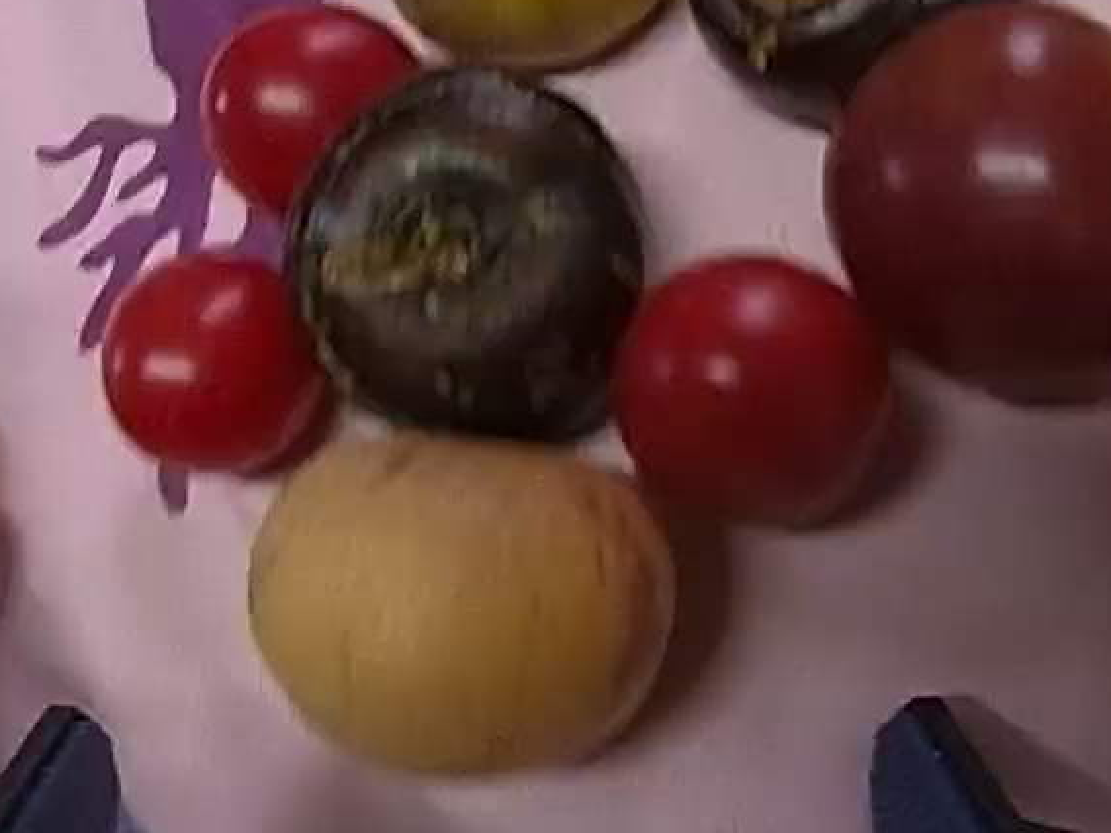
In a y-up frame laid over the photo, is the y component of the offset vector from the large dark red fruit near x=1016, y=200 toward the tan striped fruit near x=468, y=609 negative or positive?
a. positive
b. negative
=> b
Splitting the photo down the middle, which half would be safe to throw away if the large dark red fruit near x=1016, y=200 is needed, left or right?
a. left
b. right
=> a
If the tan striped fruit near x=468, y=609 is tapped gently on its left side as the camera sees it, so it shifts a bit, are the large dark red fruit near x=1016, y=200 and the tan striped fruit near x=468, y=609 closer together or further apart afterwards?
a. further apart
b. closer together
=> b
